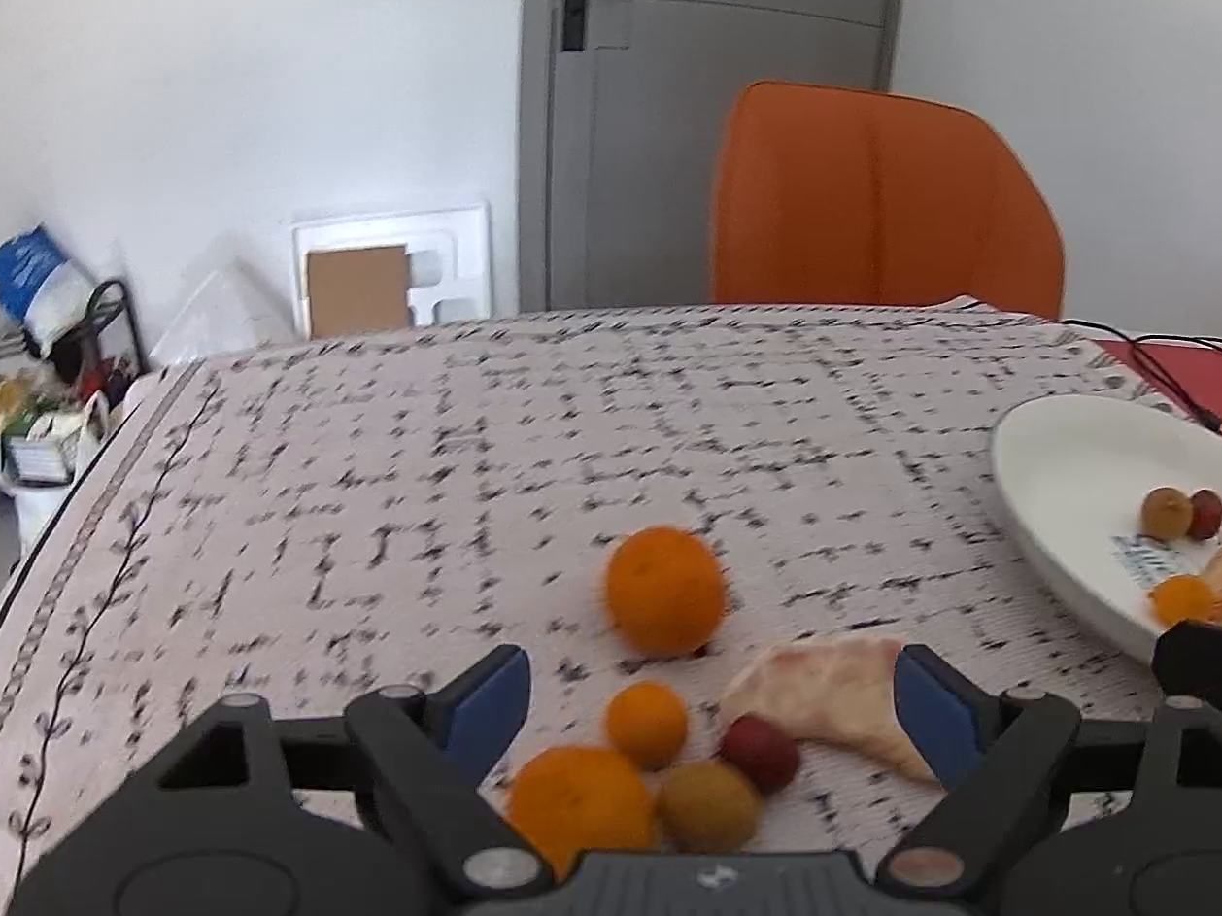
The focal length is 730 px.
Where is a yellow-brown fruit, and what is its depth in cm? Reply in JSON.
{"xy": [708, 805], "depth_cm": 17.5}
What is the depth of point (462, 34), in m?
1.26
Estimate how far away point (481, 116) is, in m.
1.38
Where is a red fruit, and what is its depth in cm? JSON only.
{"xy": [760, 751], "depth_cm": 18.9}
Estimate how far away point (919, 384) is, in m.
0.42
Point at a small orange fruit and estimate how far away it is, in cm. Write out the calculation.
Location: (647, 724)
Edge pixels: (615, 696), (680, 750)
Apparent size = sqrt((680 - 615)**2 + (750 - 696)**2) = 85 px
Real size ~ 2.4 cm
Distance = focal length * real size / apparent size = 730 * 2.4 / 85 = 20.6 cm
